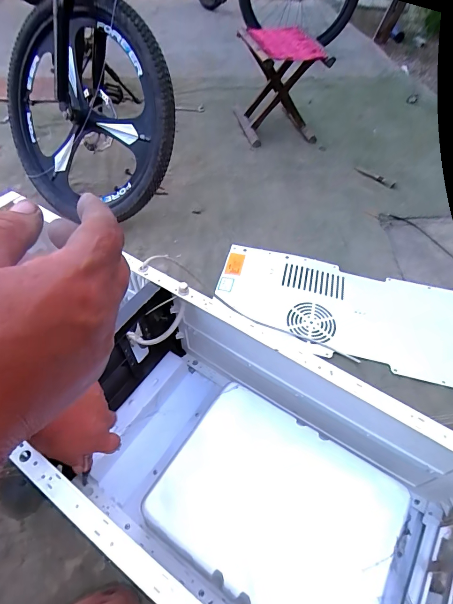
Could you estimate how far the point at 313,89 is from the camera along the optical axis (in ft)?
4.694

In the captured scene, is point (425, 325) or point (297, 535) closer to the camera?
point (297, 535)

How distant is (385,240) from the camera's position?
977mm

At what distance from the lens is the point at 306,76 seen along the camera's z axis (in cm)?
144.9

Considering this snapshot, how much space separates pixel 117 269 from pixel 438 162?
1320 millimetres

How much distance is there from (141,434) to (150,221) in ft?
2.305

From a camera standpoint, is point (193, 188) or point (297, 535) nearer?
point (297, 535)

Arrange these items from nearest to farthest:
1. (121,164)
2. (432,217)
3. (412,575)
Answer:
(412,575)
(432,217)
(121,164)

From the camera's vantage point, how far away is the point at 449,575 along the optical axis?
16.74 inches

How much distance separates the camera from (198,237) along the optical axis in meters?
1.008

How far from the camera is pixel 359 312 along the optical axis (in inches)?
32.99

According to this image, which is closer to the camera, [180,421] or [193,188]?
[180,421]

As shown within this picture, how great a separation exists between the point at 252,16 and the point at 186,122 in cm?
130.9

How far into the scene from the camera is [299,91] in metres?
1.366

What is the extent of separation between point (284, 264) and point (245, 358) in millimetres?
429

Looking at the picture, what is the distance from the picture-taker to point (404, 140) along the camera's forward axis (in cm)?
123.9

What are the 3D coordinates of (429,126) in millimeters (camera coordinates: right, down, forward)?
(738, -638, 1255)

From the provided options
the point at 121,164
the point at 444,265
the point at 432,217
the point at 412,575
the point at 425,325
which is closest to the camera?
the point at 412,575

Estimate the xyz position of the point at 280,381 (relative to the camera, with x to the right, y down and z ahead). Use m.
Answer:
(0.083, 0.123, 0.532)

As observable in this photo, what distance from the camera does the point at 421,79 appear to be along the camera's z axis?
5.217 feet

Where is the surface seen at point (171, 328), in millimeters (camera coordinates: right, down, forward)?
(-90, 44, 567)

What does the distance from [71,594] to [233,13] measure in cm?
253.5

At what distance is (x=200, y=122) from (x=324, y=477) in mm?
1303
